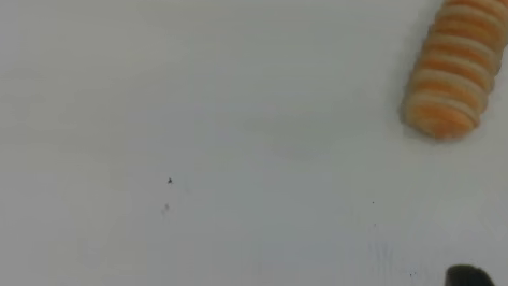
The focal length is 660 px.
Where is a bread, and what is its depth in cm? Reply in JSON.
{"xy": [459, 58], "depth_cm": 51.3}
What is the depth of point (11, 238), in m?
0.466
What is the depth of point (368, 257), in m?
0.486
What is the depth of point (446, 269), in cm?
48.8
